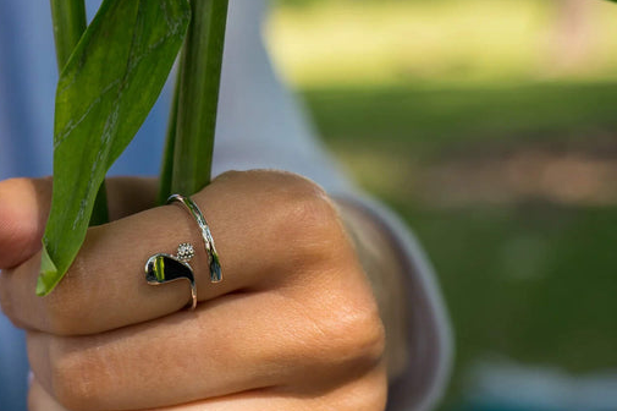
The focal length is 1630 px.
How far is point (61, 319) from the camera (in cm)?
27.3
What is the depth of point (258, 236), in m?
0.27
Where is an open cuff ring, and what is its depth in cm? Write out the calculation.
Position in the image: (185, 255)
Endpoints: (189, 308), (198, 207)
Size in the image = √((198 − 189)² + (308 − 207)²) = 101 px
Real size ≈ 1.7 cm
Depth = focal length × real size / size in the image = 1630 × 1.7 / 101 = 27.4 cm
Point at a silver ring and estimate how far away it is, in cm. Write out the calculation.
Position in the image: (204, 235)
Endpoints: (178, 193), (221, 280)
Size in the image = √((221 − 178)² + (280 − 193)²) = 97 px
Real size ≈ 1.6 cm
Depth = focal length × real size / size in the image = 1630 × 1.6 / 97 = 26.9 cm
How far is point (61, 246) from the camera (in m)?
0.24
